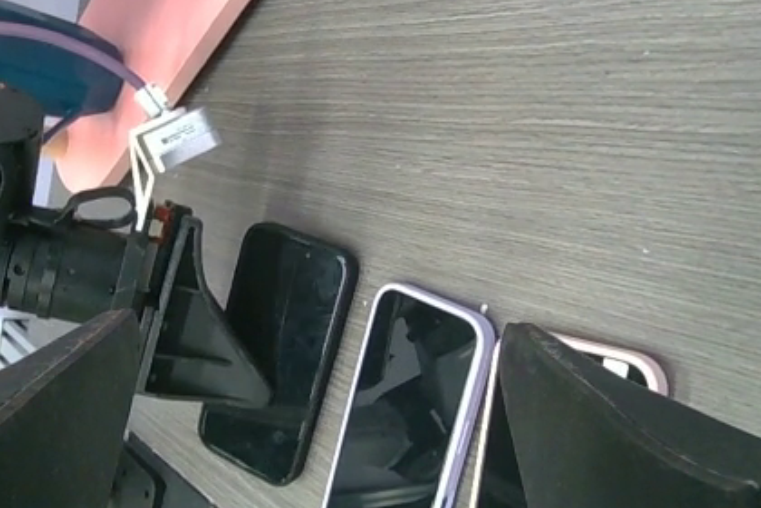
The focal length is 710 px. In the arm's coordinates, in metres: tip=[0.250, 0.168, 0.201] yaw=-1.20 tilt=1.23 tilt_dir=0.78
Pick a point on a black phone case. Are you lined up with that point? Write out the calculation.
Black phone case: pixel (299, 238)
Spot straight below the gripper: (682, 353)
Gap right in the image ≈ -0.211 m
Gap up in the image ≈ 0.072 m
Image right, in the arm's axes = (cos(yaw), sin(yaw)) = (cos(-1.20), sin(-1.20)) = (0.362, -0.932)
Image up, in the arm's axes = (-sin(yaw), cos(yaw)) = (0.932, 0.362)
Move = gap right · image right + gap up · image up = -0.211 · (0.362, -0.932) + 0.072 · (0.932, 0.362) = (-0.009, 0.223) m
New position = tip + move = (0.250, 0.168) + (-0.009, 0.223) = (0.241, 0.391) m
Distance to move = √((-0.009)² + 0.223²) = 0.223 m
Lined up (within 0.02 m)? 0.223 ≥ 0.02, so no
